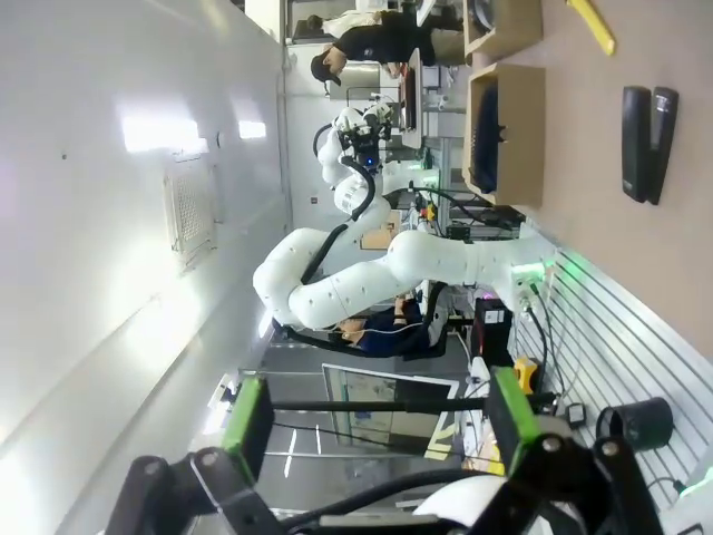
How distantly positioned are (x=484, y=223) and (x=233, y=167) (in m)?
2.699

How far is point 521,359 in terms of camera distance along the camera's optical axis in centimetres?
97.2

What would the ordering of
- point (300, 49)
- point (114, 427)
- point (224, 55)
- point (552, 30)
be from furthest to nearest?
point (300, 49) > point (224, 55) > point (114, 427) > point (552, 30)

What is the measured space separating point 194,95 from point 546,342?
337.5 centimetres

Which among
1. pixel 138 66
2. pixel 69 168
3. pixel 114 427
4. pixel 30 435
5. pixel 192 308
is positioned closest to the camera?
pixel 30 435

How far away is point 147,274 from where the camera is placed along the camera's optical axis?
2424 millimetres

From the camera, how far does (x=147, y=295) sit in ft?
7.858

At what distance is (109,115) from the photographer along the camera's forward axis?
6.506 feet

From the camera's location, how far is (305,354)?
15.253 feet

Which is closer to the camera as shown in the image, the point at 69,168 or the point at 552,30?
the point at 552,30

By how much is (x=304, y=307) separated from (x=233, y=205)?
10.922ft

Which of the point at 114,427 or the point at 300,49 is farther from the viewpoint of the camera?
the point at 300,49

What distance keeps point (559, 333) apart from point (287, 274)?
26.45 inches

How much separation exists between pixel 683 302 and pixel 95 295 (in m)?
2.377

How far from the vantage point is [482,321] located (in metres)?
2.252

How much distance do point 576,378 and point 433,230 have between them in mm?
1905

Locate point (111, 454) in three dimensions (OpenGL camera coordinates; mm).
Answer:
(-1407, -1023, -1845)

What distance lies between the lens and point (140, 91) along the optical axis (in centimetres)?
229.4

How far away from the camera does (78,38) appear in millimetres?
1589

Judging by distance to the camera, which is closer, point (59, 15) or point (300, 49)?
point (59, 15)

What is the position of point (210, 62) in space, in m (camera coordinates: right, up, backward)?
(-1.419, 2.052, -3.321)

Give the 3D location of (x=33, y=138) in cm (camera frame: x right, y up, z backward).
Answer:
(-155.9, 66.1, -140.5)

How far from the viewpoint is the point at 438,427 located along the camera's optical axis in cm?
123.7
